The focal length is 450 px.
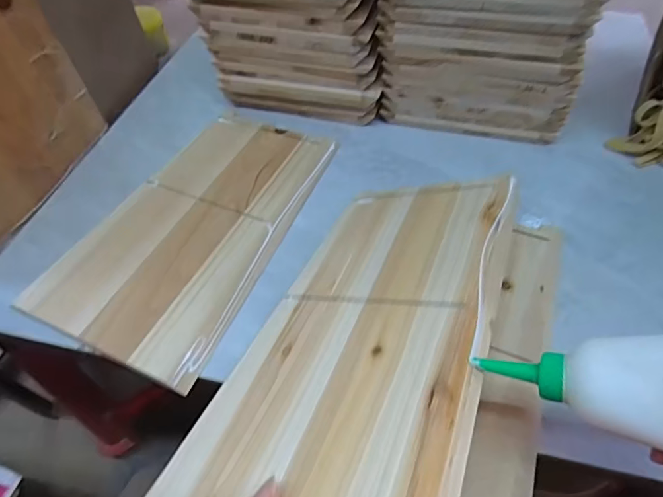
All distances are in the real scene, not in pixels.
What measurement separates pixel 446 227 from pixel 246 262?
0.219 meters

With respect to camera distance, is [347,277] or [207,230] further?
[207,230]

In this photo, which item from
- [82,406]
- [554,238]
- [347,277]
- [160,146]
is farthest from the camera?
[82,406]

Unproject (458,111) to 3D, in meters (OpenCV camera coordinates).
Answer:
(0.171, -0.184, 0.604)

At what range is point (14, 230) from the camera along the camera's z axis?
56.6 cm

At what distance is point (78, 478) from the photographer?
1.089m

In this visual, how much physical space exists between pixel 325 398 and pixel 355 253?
15.8 centimetres

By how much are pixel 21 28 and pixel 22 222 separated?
0.228m

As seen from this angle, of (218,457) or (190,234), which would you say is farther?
(190,234)

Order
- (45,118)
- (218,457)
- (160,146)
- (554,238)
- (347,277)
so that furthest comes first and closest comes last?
(160,146), (45,118), (554,238), (347,277), (218,457)

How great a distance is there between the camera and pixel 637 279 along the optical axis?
46.1 cm

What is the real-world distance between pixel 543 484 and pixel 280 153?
23.32 inches

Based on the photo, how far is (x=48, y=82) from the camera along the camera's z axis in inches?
23.02

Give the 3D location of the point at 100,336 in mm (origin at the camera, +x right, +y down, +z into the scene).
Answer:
(-227, 86, 452)

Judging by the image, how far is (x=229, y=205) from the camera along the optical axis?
54.6cm

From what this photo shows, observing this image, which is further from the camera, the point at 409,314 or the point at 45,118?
the point at 45,118

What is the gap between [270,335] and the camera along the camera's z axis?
0.410 m

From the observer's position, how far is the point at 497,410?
370mm

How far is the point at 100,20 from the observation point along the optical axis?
63.2cm

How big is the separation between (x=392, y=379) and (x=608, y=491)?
0.474 meters

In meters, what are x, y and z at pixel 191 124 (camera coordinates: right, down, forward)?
(-0.211, -0.187, 0.691)

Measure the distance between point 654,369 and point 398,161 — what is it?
0.407m

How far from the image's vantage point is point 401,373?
0.313 m
